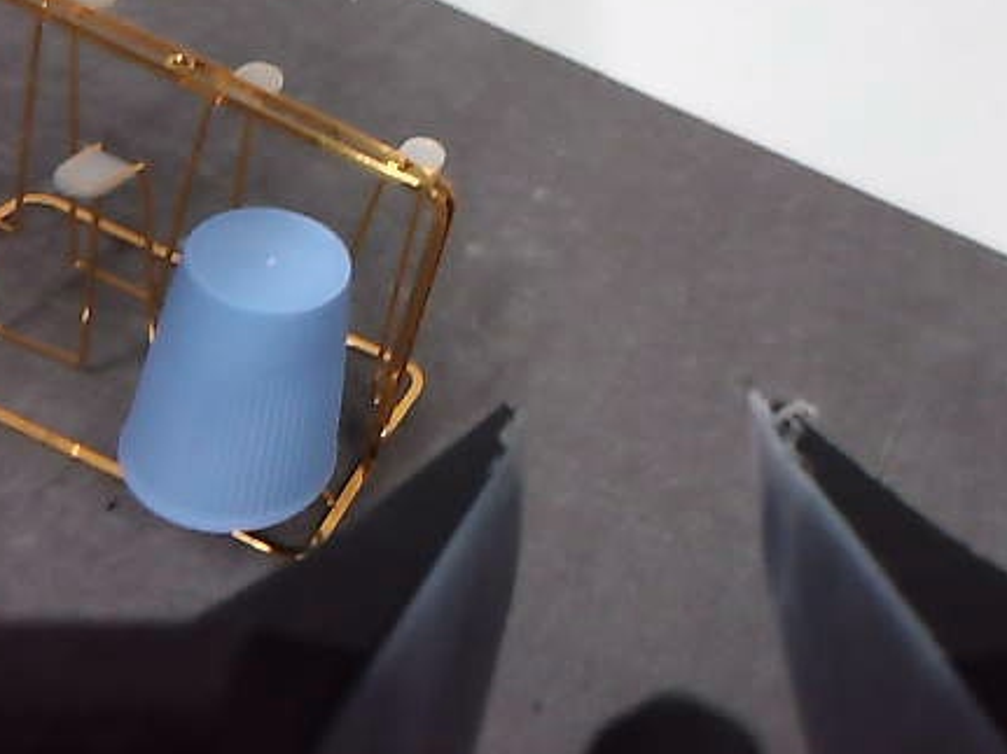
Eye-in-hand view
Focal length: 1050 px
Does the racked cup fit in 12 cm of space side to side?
Yes.

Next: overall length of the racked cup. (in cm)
12.6

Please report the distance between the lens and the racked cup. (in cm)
36.3

